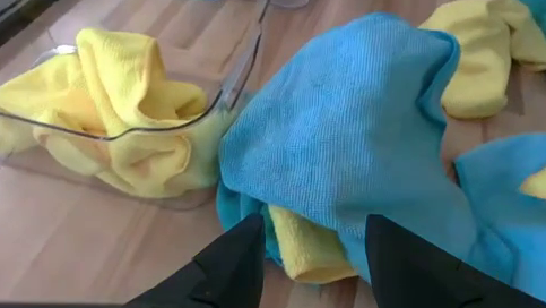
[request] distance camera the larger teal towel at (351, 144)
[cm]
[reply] Approximately 21.3 cm
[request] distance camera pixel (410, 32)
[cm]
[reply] Approximately 24.6 cm
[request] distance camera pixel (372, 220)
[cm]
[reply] Approximately 9.7 cm
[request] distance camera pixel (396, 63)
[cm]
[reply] Approximately 23.3 cm
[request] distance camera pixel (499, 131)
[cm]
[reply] Approximately 34.7 cm
